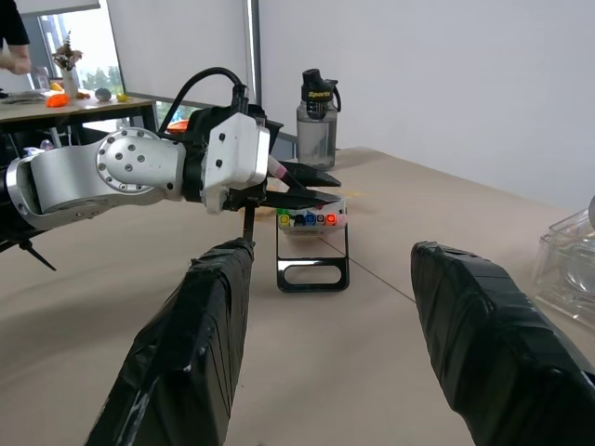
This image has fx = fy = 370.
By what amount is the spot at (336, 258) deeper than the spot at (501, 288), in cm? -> 31.5
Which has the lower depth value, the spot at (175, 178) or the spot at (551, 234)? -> spot at (175, 178)
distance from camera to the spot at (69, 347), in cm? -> 32.1
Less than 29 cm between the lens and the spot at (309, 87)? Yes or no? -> No.
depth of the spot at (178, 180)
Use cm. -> 29.8
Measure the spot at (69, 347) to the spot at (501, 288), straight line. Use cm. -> 36.0
